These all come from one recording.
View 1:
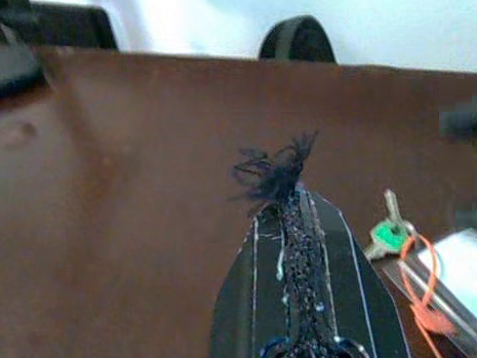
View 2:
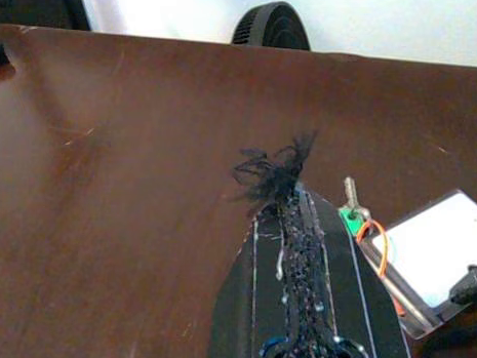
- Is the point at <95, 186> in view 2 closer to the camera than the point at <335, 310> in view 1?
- no
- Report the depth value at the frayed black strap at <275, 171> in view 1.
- 9.5 centimeters
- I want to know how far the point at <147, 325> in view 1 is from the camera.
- 23.0 centimeters
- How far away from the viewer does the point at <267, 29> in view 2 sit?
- 61.6 centimeters
